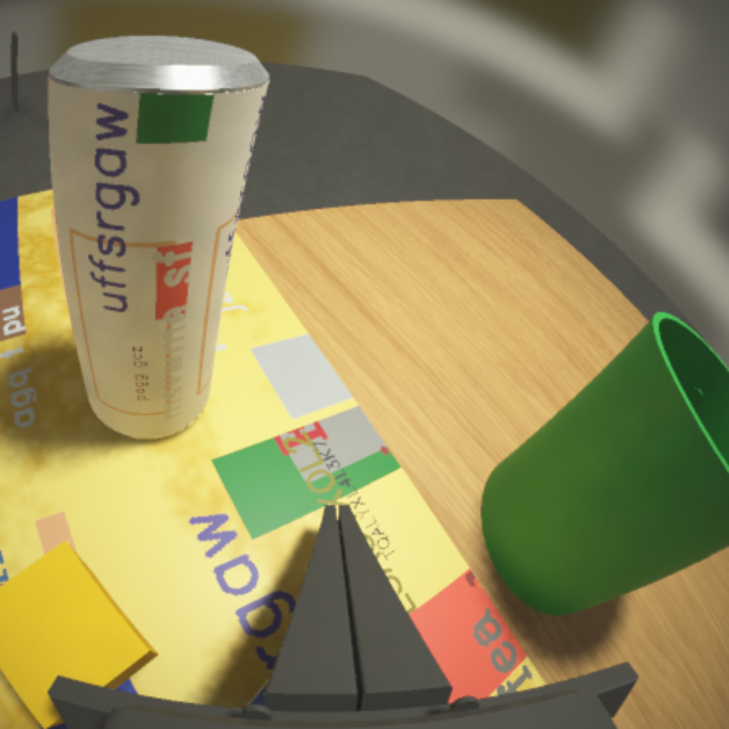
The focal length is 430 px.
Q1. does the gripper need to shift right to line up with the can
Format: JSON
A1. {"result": false}

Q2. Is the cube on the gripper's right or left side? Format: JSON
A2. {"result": "left"}

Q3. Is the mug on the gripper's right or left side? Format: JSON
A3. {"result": "right"}

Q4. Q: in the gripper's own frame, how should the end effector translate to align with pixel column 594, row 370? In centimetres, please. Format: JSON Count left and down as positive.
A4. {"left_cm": -21.4, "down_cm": -3.1}

